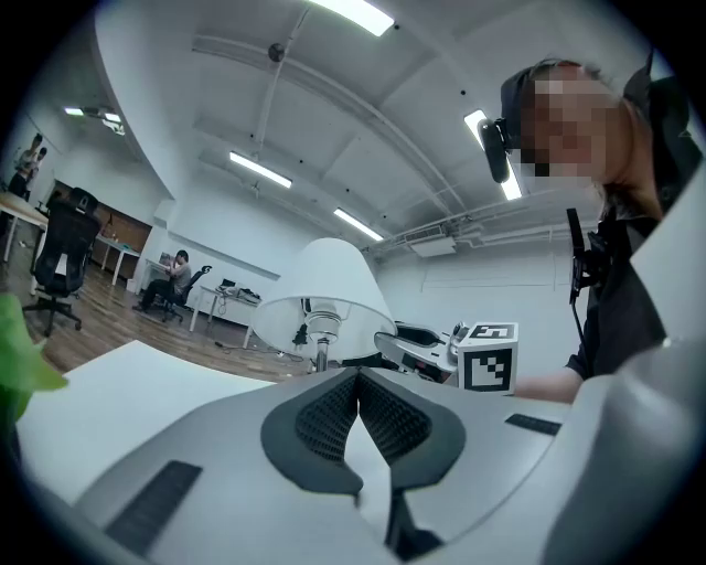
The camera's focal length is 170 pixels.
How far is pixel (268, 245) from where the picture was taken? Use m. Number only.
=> 3.70
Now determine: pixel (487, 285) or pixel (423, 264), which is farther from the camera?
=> pixel (423, 264)
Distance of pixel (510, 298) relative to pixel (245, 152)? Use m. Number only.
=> 5.28
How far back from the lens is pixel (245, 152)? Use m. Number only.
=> 2.25
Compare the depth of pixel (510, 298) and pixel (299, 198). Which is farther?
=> pixel (299, 198)
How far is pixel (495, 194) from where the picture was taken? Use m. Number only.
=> 2.10
